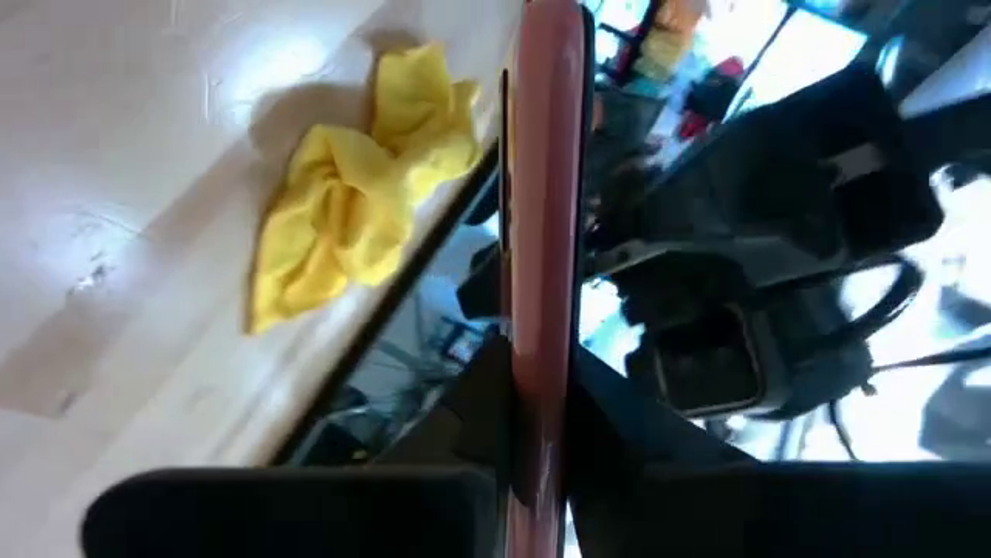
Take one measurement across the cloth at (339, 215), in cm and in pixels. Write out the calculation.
Real size ~ 22.3 cm
Edges: (252, 333), (446, 73)
Apparent size = sqrt((446 - 252)**2 + (333 - 73)**2) = 324 px
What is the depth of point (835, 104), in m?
0.168
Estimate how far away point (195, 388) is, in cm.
30.4
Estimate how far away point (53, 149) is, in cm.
16.1
